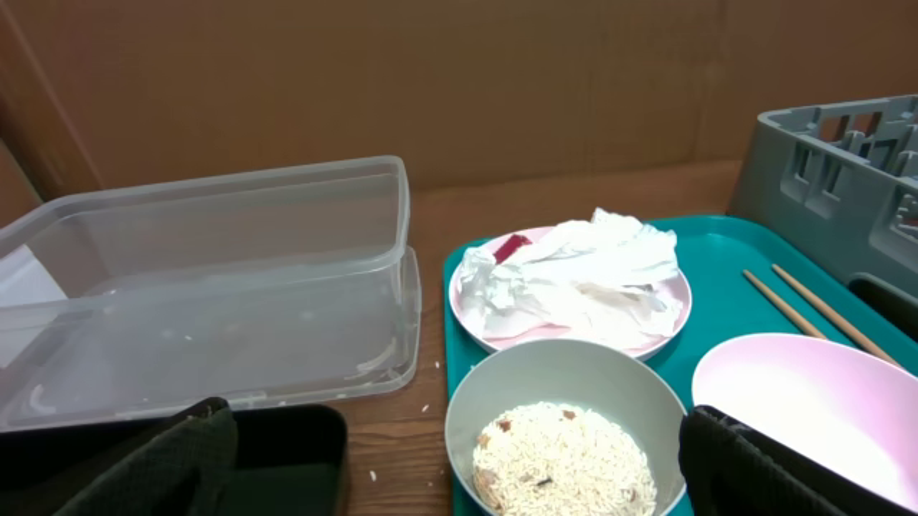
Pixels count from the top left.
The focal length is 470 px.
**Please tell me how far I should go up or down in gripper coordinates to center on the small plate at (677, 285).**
108 millimetres down

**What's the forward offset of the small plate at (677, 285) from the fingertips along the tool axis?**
249 millimetres

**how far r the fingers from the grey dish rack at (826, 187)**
408 millimetres

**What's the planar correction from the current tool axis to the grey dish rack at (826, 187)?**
291 millimetres right, 37 millimetres down

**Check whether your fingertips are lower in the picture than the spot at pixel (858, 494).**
No

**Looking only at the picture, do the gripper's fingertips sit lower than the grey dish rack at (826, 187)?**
Yes

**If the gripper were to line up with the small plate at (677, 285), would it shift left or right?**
Right

